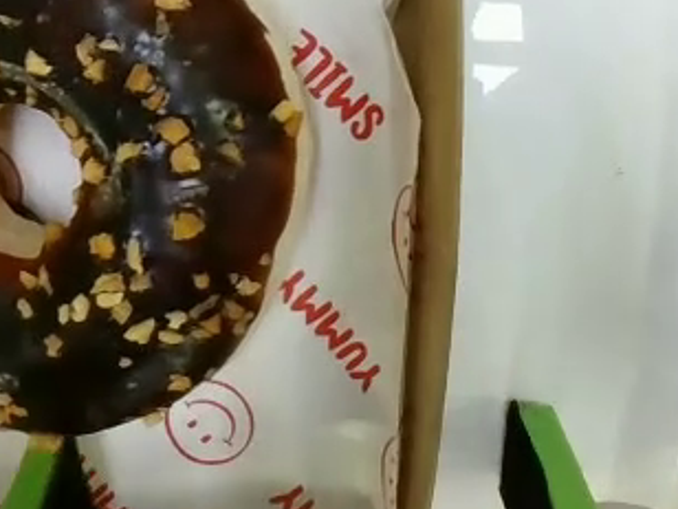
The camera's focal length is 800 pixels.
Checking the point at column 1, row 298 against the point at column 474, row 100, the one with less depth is the point at column 1, row 298.
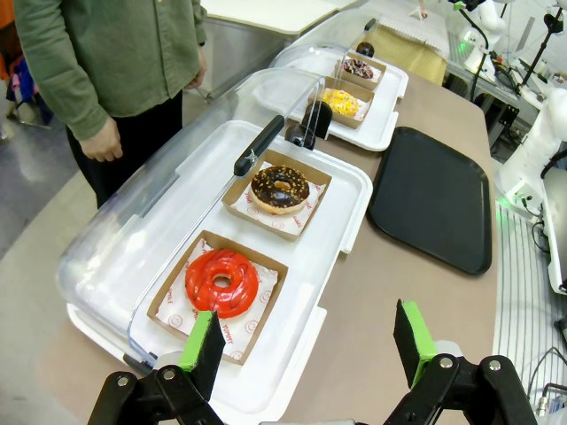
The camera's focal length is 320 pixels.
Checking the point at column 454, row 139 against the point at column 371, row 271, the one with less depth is the point at column 371, row 271.
